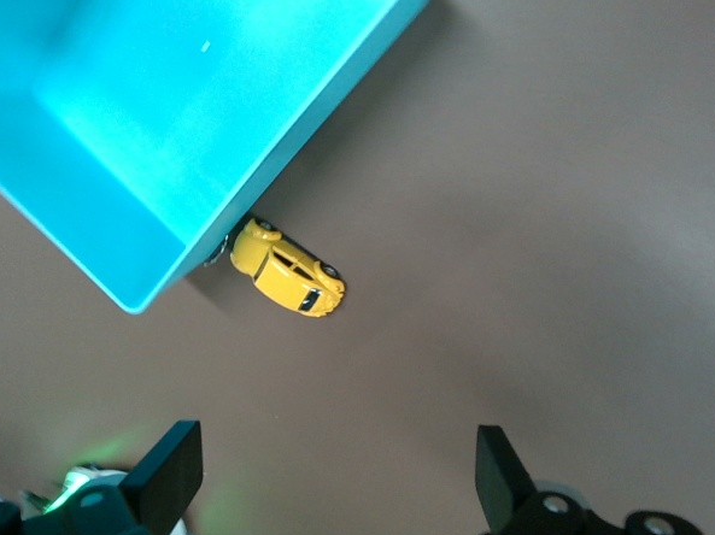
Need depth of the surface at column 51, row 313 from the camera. roughly 51.9 centimeters
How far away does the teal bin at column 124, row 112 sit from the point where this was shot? roughly 42.0 centimeters
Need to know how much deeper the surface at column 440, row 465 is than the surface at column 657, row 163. roughly 13.2 centimeters
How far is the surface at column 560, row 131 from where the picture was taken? roughly 33.5 centimeters
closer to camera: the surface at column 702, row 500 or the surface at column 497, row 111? the surface at column 497, row 111
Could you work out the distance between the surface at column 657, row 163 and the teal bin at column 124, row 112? roughly 43.5 centimeters
